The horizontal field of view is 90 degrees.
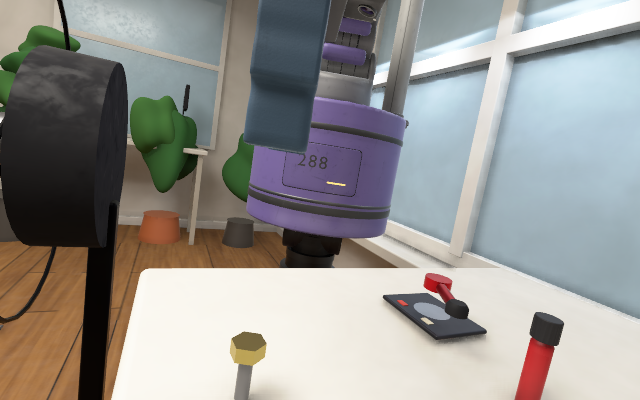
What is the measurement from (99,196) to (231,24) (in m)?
3.12

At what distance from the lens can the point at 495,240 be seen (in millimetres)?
1274

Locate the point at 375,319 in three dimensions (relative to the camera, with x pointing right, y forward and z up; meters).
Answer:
(0.064, 0.371, -0.137)

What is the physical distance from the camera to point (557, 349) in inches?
14.58

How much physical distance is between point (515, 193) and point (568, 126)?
27.8 centimetres

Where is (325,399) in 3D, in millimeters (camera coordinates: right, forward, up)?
(4, 236, -146)

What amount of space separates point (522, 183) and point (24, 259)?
2.76m

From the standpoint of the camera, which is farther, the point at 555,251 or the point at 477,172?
the point at 477,172

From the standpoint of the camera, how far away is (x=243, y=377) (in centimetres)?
21.5

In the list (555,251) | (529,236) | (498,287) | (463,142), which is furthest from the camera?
(463,142)

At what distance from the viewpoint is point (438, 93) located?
1622mm

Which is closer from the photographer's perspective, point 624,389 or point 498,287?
point 624,389

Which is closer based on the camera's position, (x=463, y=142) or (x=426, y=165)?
(x=463, y=142)

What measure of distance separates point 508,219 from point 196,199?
91.48 inches

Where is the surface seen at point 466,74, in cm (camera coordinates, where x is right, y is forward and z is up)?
(67.0, 147.5, 57.4)

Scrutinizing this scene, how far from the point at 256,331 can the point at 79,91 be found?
51.8 centimetres

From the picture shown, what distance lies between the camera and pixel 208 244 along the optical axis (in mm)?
2880

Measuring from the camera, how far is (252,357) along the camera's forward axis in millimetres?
207

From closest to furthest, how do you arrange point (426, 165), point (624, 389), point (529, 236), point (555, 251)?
point (624, 389)
point (555, 251)
point (529, 236)
point (426, 165)

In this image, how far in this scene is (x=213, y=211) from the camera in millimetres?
3420

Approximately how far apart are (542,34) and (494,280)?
1011mm

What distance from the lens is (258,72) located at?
13.5 centimetres

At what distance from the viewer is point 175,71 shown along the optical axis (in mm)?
3008
